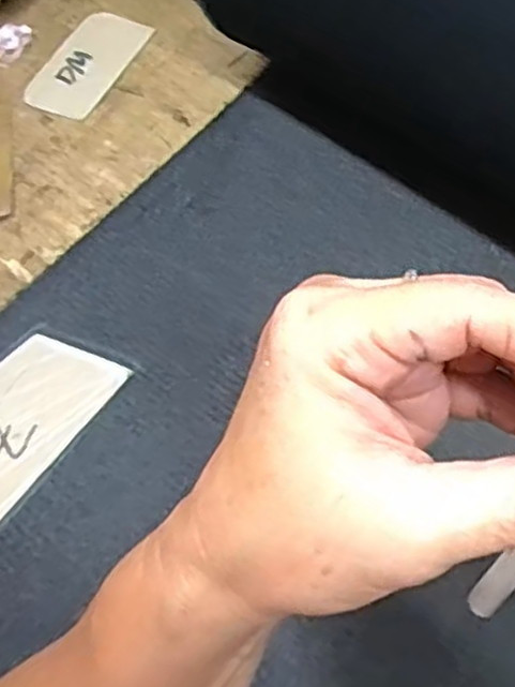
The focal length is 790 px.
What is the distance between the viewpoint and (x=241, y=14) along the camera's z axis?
44.1cm

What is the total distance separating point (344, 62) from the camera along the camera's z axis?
1.563ft

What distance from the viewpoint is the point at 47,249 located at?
488 mm

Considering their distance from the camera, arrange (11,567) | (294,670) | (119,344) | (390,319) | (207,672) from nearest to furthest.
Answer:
(390,319)
(207,672)
(294,670)
(11,567)
(119,344)

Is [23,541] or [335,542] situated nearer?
[335,542]

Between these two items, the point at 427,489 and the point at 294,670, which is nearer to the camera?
the point at 427,489

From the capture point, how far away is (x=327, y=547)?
0.184m

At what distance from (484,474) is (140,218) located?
34.8 cm

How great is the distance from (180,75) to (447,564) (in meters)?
0.446

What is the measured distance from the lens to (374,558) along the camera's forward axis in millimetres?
182

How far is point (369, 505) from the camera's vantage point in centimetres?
18.0

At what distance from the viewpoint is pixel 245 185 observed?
0.488 meters

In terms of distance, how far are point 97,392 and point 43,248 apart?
10.7 centimetres

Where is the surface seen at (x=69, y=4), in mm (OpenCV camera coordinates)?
(-149, -265, 586)

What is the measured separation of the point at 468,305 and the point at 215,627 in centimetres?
10.5

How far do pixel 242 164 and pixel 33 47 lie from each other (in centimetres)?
20.4

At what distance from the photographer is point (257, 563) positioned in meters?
0.192

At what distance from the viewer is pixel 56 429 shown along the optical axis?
43.6cm

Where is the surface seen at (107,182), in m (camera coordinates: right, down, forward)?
(-0.098, -0.106, 0.507)

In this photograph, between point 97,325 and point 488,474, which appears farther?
point 97,325

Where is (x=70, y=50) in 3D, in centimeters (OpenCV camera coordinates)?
(-14.0, -21.8, 56.2)

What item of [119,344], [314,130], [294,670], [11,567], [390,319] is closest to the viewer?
[390,319]

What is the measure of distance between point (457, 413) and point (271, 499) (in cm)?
6.3
